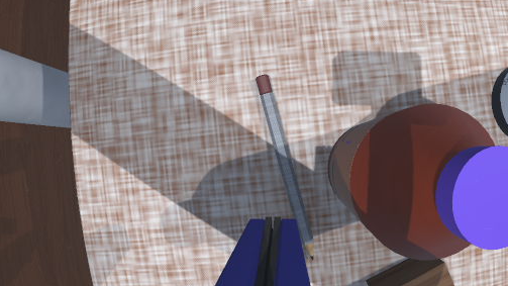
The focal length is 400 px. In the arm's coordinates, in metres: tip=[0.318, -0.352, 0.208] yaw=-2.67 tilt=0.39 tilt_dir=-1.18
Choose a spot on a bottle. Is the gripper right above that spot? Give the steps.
Bottle: at (409, 173)
Spot straight below the gripper: (283, 189)
Offset right in the picture ≈ 0.046 m
Offset up in the picture ≈ 0.020 m
Picture right, in the arm's axes = (cos(yaw), sin(yaw)) = (cos(-2.67), sin(-2.67)) = (-0.891, -0.454)
Picture up, in the arm's axes = (-sin(yaw), cos(yaw)) = (0.454, -0.891)
Move = offset right * picture right + offset up * picture up = 0.046 * (-0.891, -0.454) + 0.020 * (0.454, -0.891) = (-0.032, -0.039) m
Target = tip + move = (0.318, -0.352) + (-0.032, -0.039) = (0.286, -0.391) m
Length of the move = sqrt((-0.032)^2 + (-0.039)^2) = 0.050 m
Lined up (within 0.02 m)? 0.050 >= 0.02, so no
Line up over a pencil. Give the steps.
Pencil: at (285, 163)
Spot straight below the gripper: (283, 189)
Offset right in the picture ≈ 0.002 m
Offset up in the picture ≈ 0.018 m
Picture right, in the arm's axes = (cos(yaw), sin(yaw)) = (cos(-2.67), sin(-2.67)) = (-0.891, -0.454)
Picture up, in the arm's axes = (-sin(yaw), cos(yaw)) = (0.454, -0.891)
Move = offset right * picture right + offset up * picture up = 0.002 * (-0.891, -0.454) + 0.018 * (0.454, -0.891) = (0.006, -0.017) m
Target = tip + move = (0.318, -0.352) + (0.006, -0.017) = (0.324, -0.369) m
Length of the move = sqrt(0.006^2 + (-0.017)^2) = 0.018 m
Lined up already (within 0.02 m)? 0.018 < 0.02, so yes
